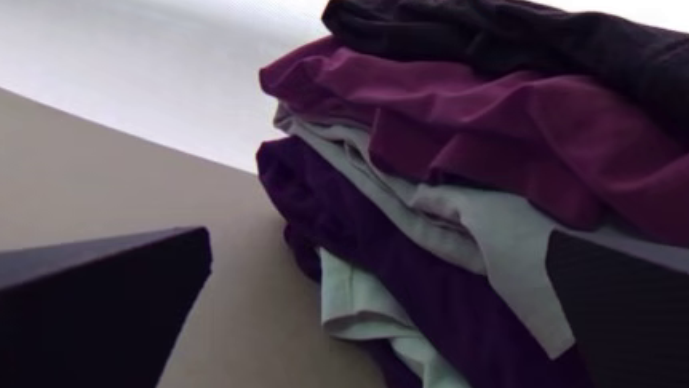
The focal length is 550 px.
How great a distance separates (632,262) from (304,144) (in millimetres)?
329

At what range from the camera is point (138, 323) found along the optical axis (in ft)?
0.27

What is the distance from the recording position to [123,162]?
0.50m

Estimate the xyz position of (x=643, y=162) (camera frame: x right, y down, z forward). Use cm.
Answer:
(12.4, -1.0, 20.5)

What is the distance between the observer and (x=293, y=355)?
0.32 m

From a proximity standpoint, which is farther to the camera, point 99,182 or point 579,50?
point 99,182

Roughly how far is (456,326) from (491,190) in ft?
0.24

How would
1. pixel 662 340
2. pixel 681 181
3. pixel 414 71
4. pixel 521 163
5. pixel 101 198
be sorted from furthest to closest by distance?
pixel 101 198, pixel 414 71, pixel 521 163, pixel 681 181, pixel 662 340

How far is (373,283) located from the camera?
0.33m

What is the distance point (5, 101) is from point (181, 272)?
575 millimetres

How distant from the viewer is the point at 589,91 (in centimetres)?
22.8

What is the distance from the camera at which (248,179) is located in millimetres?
550

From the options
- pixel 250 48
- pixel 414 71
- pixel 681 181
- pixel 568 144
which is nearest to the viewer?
pixel 681 181

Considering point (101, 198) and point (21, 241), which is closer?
point (21, 241)

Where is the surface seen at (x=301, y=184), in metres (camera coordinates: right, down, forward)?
(-0.030, -0.007, 0.388)

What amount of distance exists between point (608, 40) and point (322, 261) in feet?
0.74

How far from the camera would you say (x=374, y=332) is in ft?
1.06

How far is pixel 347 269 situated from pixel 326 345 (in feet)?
0.17

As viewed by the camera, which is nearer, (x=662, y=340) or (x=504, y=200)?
(x=662, y=340)

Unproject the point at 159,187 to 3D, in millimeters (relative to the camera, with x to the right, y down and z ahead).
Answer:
(-166, -2, 474)

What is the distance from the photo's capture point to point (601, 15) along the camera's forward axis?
246 millimetres

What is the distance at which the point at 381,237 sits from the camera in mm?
318

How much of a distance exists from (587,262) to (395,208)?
0.714ft
